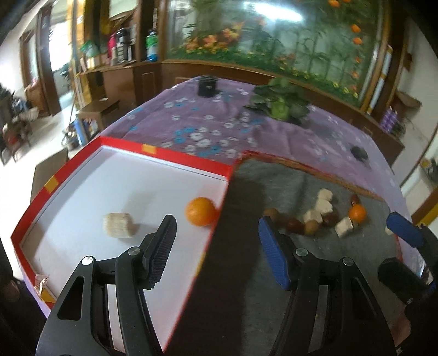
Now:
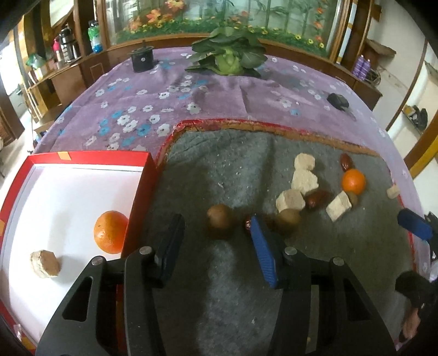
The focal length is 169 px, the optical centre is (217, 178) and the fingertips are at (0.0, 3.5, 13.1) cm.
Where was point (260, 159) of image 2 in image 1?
[297, 188]
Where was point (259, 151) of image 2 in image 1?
[297, 183]
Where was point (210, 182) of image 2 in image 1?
[264, 196]
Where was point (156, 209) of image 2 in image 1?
[229, 205]
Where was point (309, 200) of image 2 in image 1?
[325, 218]
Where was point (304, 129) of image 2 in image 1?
[328, 173]
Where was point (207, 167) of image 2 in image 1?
[263, 186]
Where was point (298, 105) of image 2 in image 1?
[327, 154]
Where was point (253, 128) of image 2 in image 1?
[295, 166]
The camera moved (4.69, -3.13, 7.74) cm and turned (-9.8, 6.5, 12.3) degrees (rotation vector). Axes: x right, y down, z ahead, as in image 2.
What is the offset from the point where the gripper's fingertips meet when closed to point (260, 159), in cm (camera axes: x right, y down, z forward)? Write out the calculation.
In image 1: (297, 188)
Lens distortion: too large to triangulate
Depth by eye ~ 17.3 cm
Right of the camera ~ 4.6 cm
Down from the camera ~ -2.0 cm
From the fingertips = (right, down, depth) - fingertips = (4.6, -2.0, 17.3) - (0.0, 3.5, 13.1) = (4.6, -5.5, 4.2) cm
Would the fingertips close on that exact spot? no
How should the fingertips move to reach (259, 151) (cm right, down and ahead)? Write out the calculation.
In image 1: (297, 183)
Lens distortion: too large to triangulate
Depth by eye ~ 18.1 cm
Right of the camera ~ 4.7 cm
Down from the camera ~ -3.0 cm
From the fingertips = (right, down, depth) - fingertips = (4.7, -3.0, 18.1) - (0.0, 3.5, 13.1) = (4.7, -6.5, 5.0) cm
Would the fingertips close on that exact spot? no
